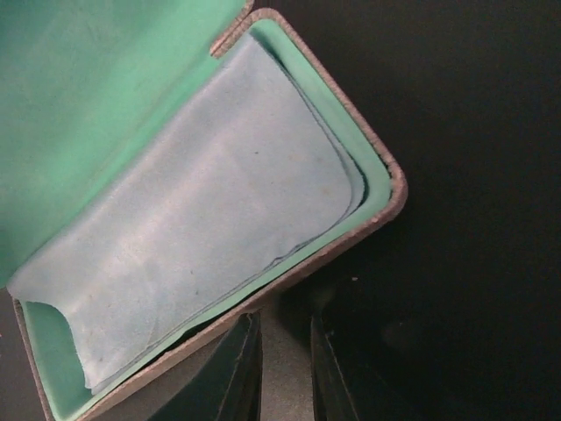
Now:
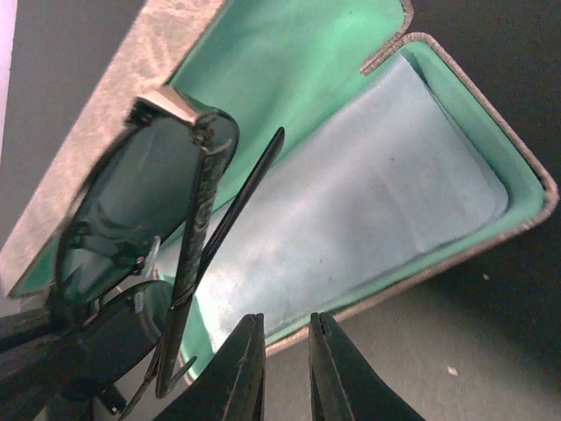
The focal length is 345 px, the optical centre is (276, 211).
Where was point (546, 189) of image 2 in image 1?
[392, 177]
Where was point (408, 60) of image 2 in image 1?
[257, 39]
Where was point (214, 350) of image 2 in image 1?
[88, 384]
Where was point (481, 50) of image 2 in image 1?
[337, 28]
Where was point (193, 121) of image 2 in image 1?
out of view
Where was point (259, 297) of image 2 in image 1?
[131, 318]
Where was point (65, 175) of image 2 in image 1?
out of view
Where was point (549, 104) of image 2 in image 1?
[401, 86]
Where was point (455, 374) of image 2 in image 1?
hidden
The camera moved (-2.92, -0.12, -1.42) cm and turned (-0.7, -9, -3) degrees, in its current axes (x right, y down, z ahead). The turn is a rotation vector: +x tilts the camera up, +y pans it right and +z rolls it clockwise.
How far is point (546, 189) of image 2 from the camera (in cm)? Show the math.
Match in image 1: (392, 177)
Lens distortion: small
Corrected for the turn = (392, 177) rotated by (0.7, 9, 3) degrees = (458, 178)
Disparity in x = 458 - 546 = -88 px
Pixels from centre = 458 - 276 = 182 px
Depth = (focal length * move right - pixels from centre * move ahead) / disparity = (345 * (-2.92) - 182 * (-1.42)) / (-88) = (-1007.4 - (-258.44)) / (-88) = -748.96 / (-88) = 8.5 cm
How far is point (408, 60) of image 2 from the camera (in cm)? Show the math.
Match in image 1: (257, 39)
Lens distortion: small
Corrected for the turn = (257, 39) rotated by (0.7, 9, 3) degrees = (321, 33)
Disparity in x = 321 - 408 = -87 px
Pixels from centre = 321 - 276 = 45 px
Depth = (focal length * move right - pixels from centre * move ahead) / disparity = (345 * (-2.92) - 45 * (-1.42)) / (-87) = (-1007.4 - (-63.9)) / (-87) = -943.5 / (-87) = 10.8 cm
